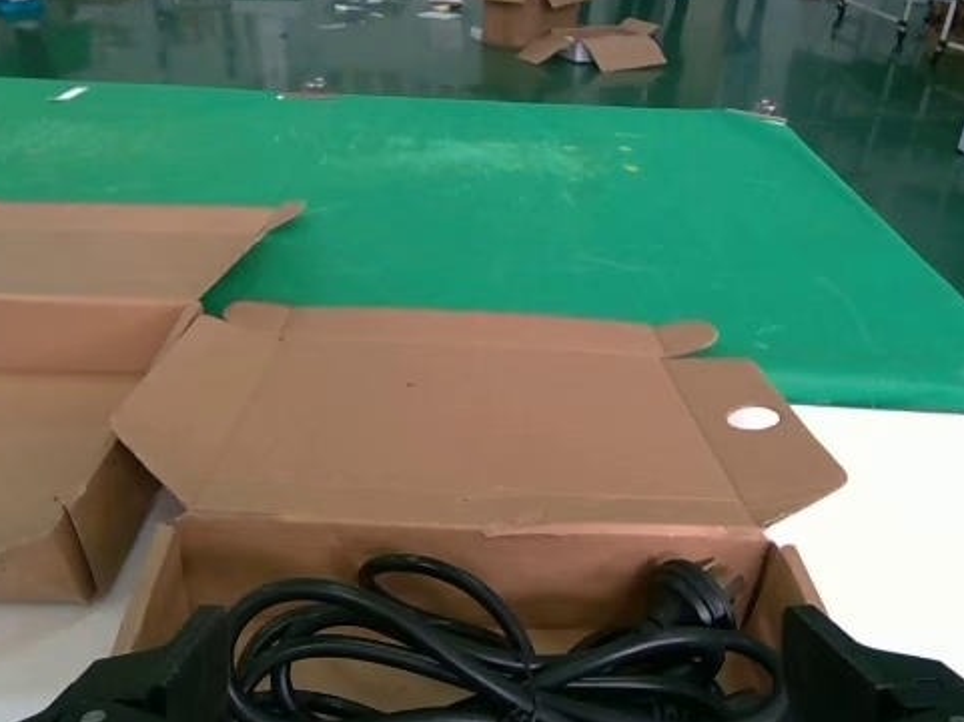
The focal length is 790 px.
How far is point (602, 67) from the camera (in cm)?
338.0
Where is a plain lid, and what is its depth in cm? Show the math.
Position in the image: (498, 424)
Edges: (123, 407), (812, 438)
Size in the image = √((812 − 123)² + (438 − 407)²) = 690 px
Physical size ≈ 32.0 cm
Depth = focal length × physical size / size in the image = 790 × 32.0 / 690 = 36.6 cm
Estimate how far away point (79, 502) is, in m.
0.31
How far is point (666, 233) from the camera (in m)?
0.63
